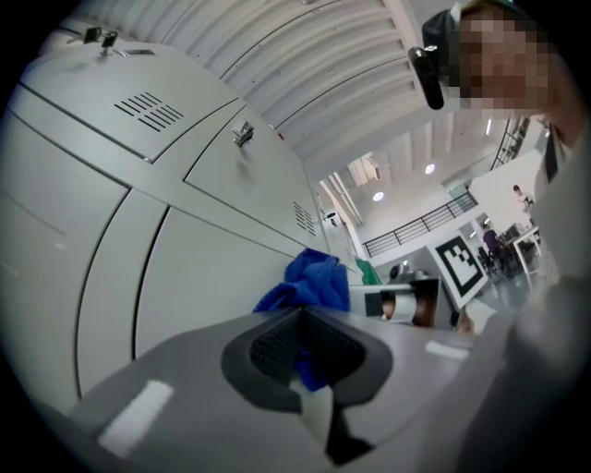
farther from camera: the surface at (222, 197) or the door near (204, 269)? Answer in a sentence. The surface at (222, 197) is the more distant one.
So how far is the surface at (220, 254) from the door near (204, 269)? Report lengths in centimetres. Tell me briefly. About 1.9 centimeters.
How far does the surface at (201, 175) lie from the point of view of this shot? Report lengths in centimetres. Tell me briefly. Roughly 11.4 centimeters.
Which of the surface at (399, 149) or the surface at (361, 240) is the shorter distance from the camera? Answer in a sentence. It looks like the surface at (399, 149) is nearer.
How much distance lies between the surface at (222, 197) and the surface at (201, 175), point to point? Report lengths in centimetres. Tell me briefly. approx 3.0 centimeters
